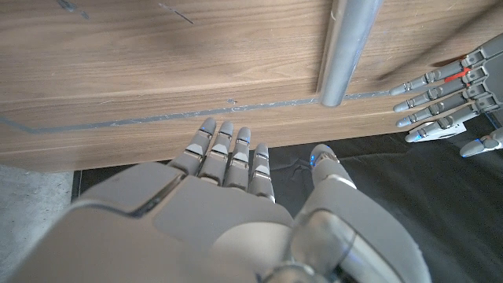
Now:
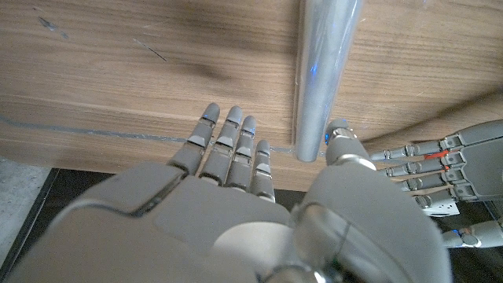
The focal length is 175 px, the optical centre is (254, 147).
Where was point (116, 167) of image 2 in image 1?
[139, 157]
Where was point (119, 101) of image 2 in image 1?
[142, 83]
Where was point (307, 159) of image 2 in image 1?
[332, 104]
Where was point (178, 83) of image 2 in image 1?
[205, 48]
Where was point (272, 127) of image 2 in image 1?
[294, 79]
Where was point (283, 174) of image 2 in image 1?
[302, 128]
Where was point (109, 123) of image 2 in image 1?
[132, 109]
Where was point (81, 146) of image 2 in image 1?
[104, 141]
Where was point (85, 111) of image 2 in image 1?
[107, 101]
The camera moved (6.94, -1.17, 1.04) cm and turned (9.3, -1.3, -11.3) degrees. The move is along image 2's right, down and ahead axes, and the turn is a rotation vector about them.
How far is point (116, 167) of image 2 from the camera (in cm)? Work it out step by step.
Match in image 1: (139, 157)
Lens distortion: small
With the camera's turn undone = (139, 157) rotated by (-9.3, 1.3, 11.3) degrees = (141, 163)
Parallax in x = 141 − 116 = 25 px
Pixels from centre = 141 − 254 = -113 px
Depth = (focal length × move right − pixels from centre × move ahead) ÷ parallax = (175 × 6.94 − (-113) × 1.04) ÷ 25 = (1214.5 − (-117.52)) ÷ 25 = 1332.02 ÷ 25 = 53.3 cm
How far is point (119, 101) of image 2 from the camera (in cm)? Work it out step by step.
Match in image 1: (142, 83)
Lens distortion: small
With the camera's turn undone = (142, 83) rotated by (-9.3, 1.3, 11.3) degrees = (164, 95)
Parallax in x = 164 − 119 = 45 px
Pixels from centre = 164 − 254 = -90 px
Depth = (focal length × move right − pixels from centre × move ahead) ÷ parallax = (175 × 6.94 − (-90) × 1.04) ÷ 45 = (1214.5 − (-93.6)) ÷ 45 = 1308.1 ÷ 45 = 29.1 cm
